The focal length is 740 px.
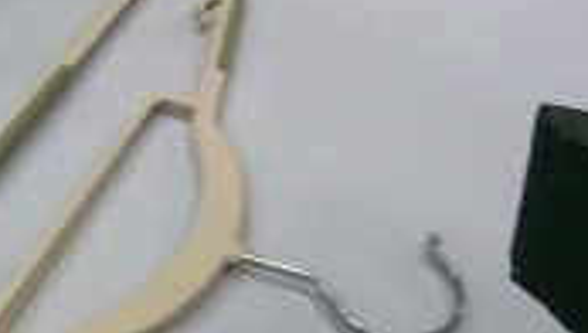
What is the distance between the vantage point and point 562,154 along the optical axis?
97 millimetres

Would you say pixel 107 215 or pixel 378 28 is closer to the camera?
pixel 107 215

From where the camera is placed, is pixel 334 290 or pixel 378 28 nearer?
pixel 334 290

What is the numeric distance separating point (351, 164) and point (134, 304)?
11.3 centimetres

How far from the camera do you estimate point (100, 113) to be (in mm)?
347

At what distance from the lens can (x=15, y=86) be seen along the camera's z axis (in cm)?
36.0

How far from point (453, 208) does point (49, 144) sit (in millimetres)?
176

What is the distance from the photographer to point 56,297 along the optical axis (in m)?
0.272

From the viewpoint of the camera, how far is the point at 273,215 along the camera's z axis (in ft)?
1.002

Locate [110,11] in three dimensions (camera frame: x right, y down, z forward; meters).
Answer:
(-0.102, -0.087, 0.401)

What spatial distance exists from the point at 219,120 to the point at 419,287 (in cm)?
11.7

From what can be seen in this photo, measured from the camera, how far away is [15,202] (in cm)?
30.5

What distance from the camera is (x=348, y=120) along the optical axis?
0.348 metres

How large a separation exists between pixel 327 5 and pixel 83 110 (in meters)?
0.152

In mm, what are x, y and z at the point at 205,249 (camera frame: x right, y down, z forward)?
(-34, 32, 287)

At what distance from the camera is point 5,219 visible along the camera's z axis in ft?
0.975

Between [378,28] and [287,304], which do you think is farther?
[378,28]

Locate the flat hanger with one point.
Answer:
[161, 178]
